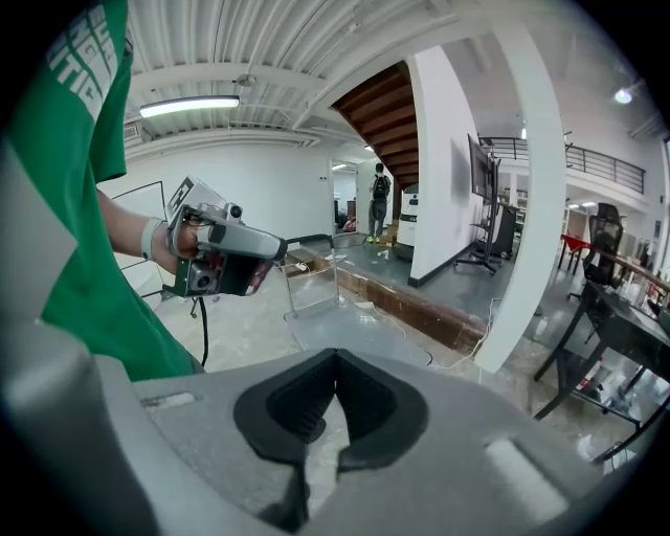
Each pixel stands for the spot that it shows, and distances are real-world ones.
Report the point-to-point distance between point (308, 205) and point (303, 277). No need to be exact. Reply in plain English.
The distance is about 2.6m.
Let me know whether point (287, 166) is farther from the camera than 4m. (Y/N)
N
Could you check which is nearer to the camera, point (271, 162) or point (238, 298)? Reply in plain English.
Point (238, 298) is closer to the camera.
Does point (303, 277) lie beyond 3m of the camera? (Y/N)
N
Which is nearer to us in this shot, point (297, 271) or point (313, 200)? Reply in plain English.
Point (297, 271) is in front.
